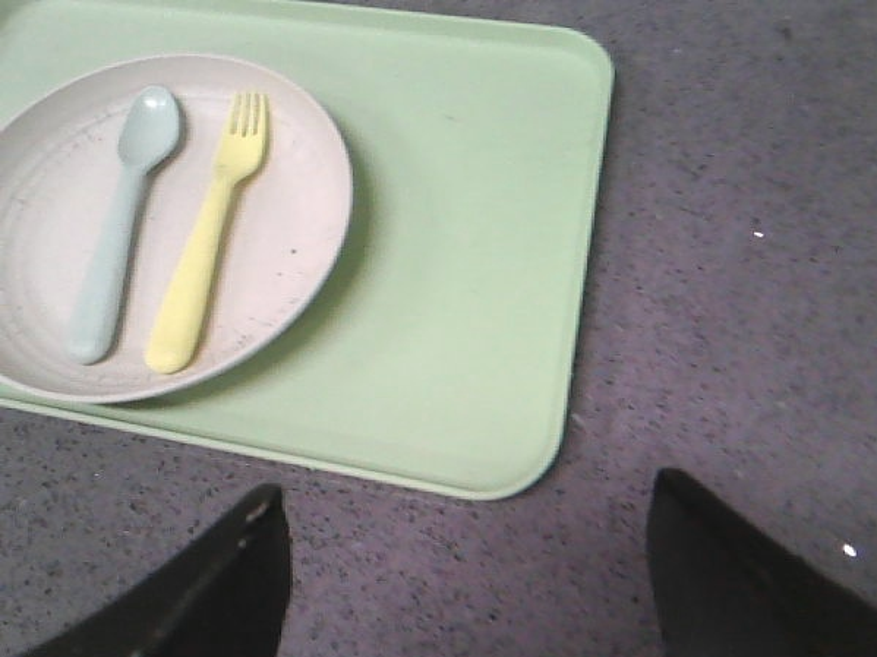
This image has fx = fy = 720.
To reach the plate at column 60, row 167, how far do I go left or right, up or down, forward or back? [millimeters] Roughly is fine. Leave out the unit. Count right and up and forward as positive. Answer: [-217, 19, 289]
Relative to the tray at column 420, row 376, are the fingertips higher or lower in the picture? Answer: lower
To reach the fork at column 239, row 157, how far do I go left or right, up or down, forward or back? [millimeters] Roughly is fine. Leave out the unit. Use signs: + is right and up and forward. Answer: [-122, 25, 286]
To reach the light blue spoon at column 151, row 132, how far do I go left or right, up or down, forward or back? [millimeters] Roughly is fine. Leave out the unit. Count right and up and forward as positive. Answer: [-169, 36, 294]
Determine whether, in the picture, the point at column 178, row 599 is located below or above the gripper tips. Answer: below
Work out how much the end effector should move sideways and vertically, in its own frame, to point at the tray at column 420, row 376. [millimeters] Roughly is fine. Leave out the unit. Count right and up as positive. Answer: [-24, -61]
